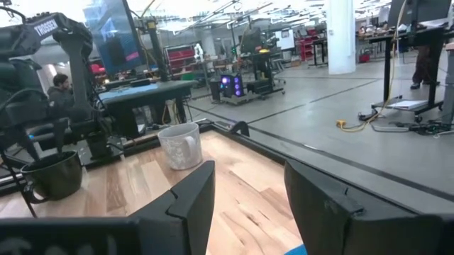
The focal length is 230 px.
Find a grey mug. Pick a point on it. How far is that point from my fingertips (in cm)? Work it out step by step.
Where the fingertips would meet: pixel (250, 167), depth ≈ 10.9 cm
Grey mug: pixel (180, 144), depth ≈ 53.9 cm
Ahead = object depth − fingertip depth = 53.9 − 10.9 = 43.0 cm
Right of the fingertips ≈ -12.1 cm
Down from the fingertips ≈ 2.0 cm
Distance = √(ahead² + right² + down²) = √(43.0² + (-12.1)² + 2.0²) = 44.7 cm
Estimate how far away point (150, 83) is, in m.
1.427
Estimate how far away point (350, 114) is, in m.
3.194
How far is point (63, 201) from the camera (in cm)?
51.5
